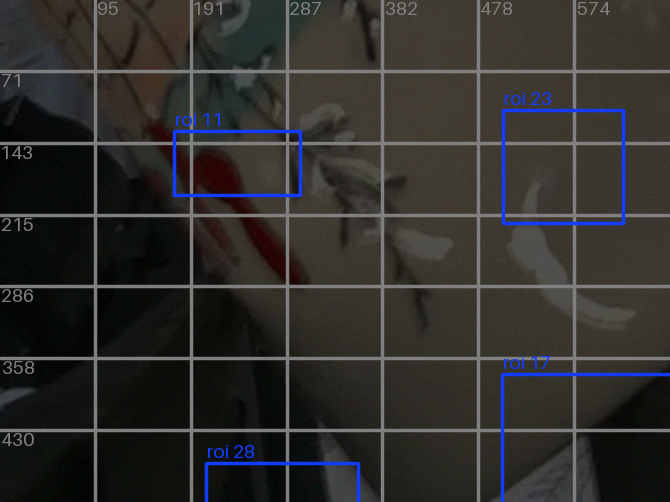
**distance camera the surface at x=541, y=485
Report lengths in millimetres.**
About 407 mm.

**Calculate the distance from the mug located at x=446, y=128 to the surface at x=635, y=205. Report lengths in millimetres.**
About 20 mm.

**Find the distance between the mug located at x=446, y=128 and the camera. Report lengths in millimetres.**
About 111 mm.

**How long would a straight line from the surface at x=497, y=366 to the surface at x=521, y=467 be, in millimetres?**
About 11 mm.

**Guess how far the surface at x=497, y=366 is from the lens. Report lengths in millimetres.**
About 113 mm.

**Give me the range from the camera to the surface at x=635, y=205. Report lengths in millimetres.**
About 106 mm.

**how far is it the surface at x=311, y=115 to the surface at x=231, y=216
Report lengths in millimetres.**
About 17 mm.

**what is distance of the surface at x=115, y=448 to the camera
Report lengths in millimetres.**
About 91 mm.

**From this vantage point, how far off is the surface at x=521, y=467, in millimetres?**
About 115 mm.

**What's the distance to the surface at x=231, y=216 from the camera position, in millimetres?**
About 128 mm.

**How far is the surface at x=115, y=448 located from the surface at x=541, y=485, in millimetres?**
About 335 mm.

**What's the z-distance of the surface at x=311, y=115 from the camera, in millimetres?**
About 117 mm.

